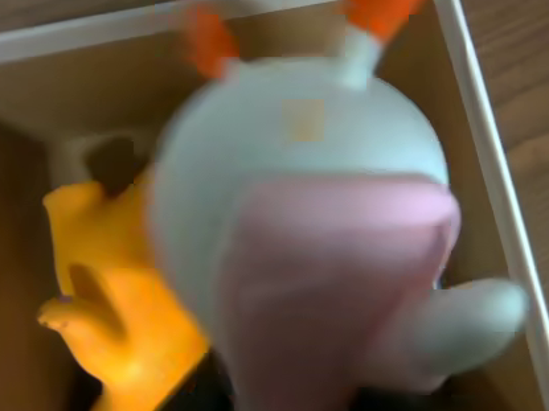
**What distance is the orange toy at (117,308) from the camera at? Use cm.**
The range from the camera to the orange toy at (117,308) is 16.6 cm.

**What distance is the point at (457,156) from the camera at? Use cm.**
The range from the camera to the point at (457,156) is 15.9 cm.

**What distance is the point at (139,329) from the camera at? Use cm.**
The range from the camera to the point at (139,329) is 16.6 cm.

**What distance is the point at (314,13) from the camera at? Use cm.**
The range from the camera to the point at (314,13) is 15.3 cm.

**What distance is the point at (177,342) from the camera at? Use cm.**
The range from the camera to the point at (177,342) is 16.5 cm.

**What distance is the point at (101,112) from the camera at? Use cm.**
The range from the camera to the point at (101,112) is 20.6 cm.

